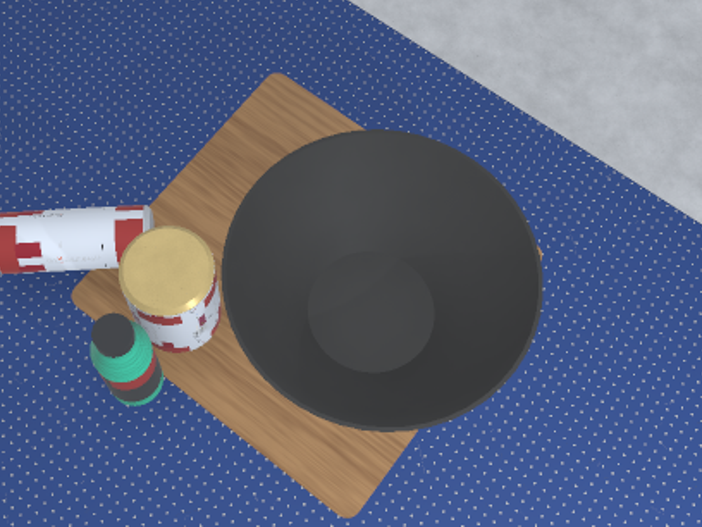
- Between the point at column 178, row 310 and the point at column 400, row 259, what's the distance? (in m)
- around 0.226 m
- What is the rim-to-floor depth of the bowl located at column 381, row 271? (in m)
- around 0.097 m
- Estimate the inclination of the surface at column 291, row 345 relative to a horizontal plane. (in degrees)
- around 54 degrees
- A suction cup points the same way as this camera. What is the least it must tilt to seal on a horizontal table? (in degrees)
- around 21 degrees
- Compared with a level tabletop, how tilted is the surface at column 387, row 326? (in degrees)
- around 0 degrees
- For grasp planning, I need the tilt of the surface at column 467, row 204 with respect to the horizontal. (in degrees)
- around 57 degrees
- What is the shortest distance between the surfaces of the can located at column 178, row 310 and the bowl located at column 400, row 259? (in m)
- around 0.005 m
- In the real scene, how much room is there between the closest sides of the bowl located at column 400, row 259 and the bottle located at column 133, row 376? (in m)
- around 0.062 m
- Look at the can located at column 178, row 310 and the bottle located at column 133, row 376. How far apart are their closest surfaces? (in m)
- around 0.007 m
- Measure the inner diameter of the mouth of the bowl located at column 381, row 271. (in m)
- around 0.241 m
